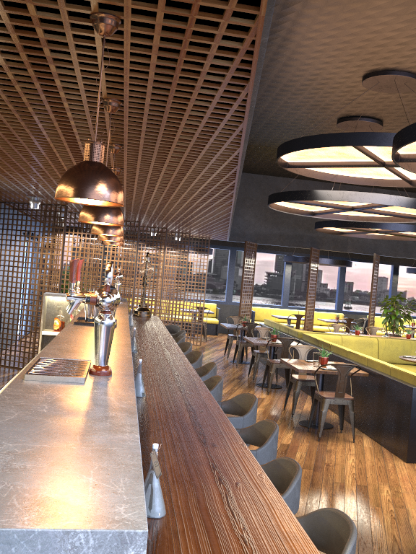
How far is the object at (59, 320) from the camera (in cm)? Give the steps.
Opposite edges: (61, 306), (58, 331)
True size ≈ 31.8 cm
Apparent size = sqrt((61 - 58)^2 + (331 - 306)^2) = 25 px
Focal length ≈ 640 px
Distance from the camera = focal length * true size / apparent size = 640 * 31.8 / 25 = 814.1 cm
